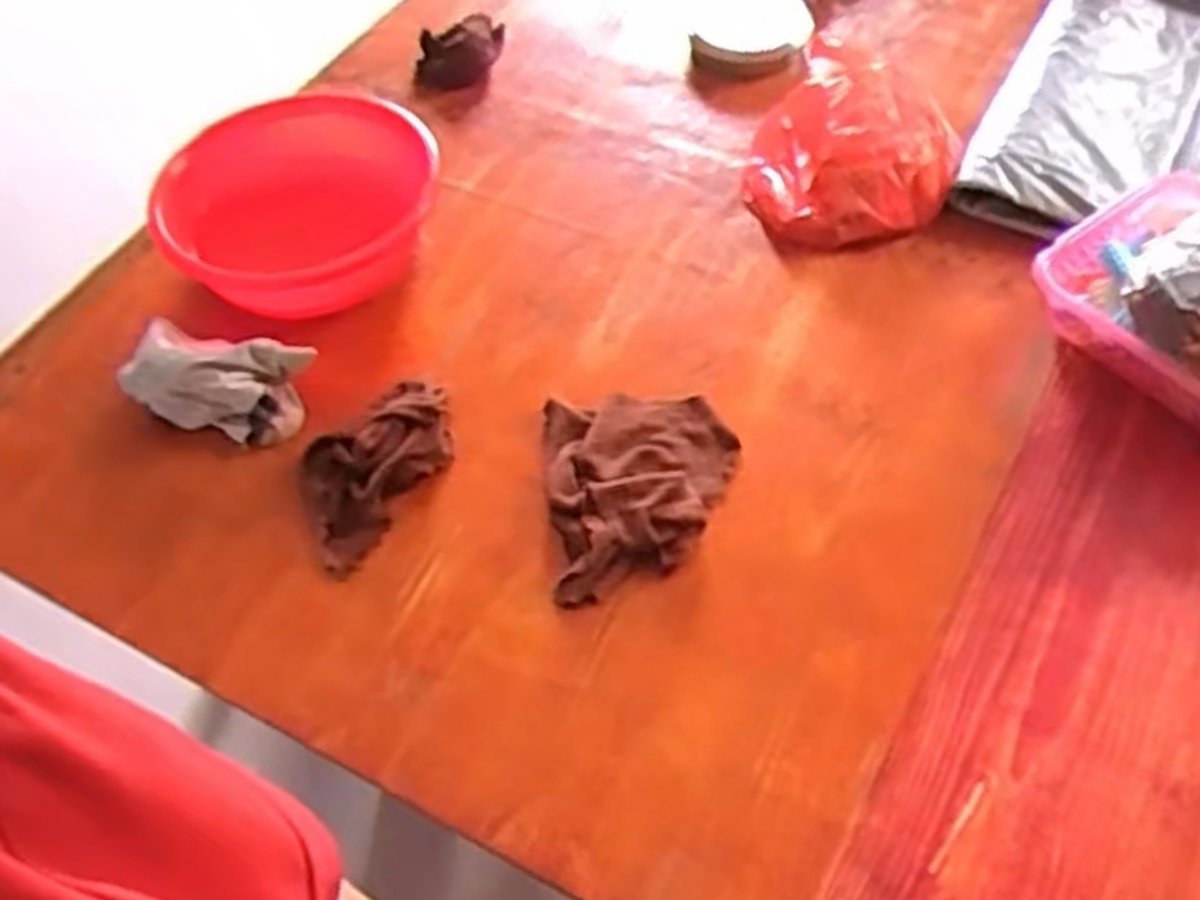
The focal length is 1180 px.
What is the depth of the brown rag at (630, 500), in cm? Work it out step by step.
Edge pixels: (567, 403), (567, 608)
Physical size: about 17.5 cm
Size in the image = 608 - 403 = 205 px
Depth = focal length * physical size / size in the image = 1180 * 17.5 / 205 = 100.7 cm
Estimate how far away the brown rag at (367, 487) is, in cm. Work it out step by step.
Edge pixels: (445, 392), (317, 534)
Physical size: about 16.7 cm
Size in the image = sqrt((445 - 317)^2 + (534 - 392)^2) = 191 px
Depth = focal length * physical size / size in the image = 1180 * 16.7 / 191 = 103.2 cm
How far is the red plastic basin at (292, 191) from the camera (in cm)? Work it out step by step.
Edge pixels: (148, 204), (430, 204)
Physical size: about 28.4 cm
Size in the image = 430 - 148 = 282 px
Depth = focal length * physical size / size in the image = 1180 * 28.4 / 282 = 118.8 cm
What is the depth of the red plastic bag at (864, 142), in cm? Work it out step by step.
Edge pixels: (891, 63), (780, 243)
Physical size: about 22.1 cm
Size in the image = sqrt((891 - 780)^2 + (243 - 63)^2) = 211 px
Depth = focal length * physical size / size in the image = 1180 * 22.1 / 211 = 123.6 cm
